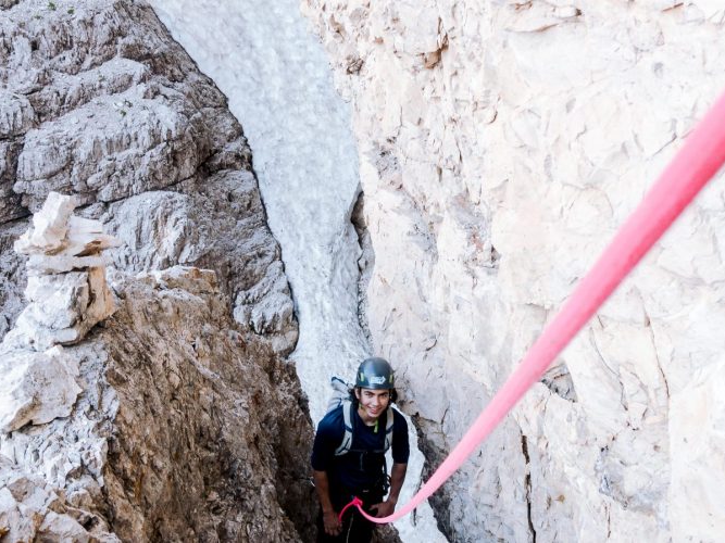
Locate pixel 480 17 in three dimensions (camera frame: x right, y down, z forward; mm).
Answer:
(562, -1205, 3217)

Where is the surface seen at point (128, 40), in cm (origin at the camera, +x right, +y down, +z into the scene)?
(-348, -344, 1017)

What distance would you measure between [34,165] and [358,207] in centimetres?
456

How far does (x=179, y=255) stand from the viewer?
9.36m

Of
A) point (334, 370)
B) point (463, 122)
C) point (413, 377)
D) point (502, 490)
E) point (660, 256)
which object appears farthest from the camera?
point (334, 370)

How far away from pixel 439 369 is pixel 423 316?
1.65 feet

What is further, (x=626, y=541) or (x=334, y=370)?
(x=334, y=370)

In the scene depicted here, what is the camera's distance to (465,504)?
5723mm

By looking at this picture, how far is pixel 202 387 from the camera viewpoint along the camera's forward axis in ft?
12.0

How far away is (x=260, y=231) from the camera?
1048 cm

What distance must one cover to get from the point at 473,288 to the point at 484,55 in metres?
1.69

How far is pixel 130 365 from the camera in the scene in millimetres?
3128

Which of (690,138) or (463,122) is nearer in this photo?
(690,138)

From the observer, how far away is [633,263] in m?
0.59

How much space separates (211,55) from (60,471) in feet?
32.4

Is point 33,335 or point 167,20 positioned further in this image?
point 167,20

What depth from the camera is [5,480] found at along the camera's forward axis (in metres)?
2.01

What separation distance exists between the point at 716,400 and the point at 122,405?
2.19 meters

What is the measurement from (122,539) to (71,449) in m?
0.40

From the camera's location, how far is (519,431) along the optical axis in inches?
190

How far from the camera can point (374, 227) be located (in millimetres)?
6374

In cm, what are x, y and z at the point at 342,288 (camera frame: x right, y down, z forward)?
(-29, 25, 1017)

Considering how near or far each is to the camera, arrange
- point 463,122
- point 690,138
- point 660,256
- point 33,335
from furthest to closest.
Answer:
point 463,122 > point 33,335 > point 660,256 > point 690,138
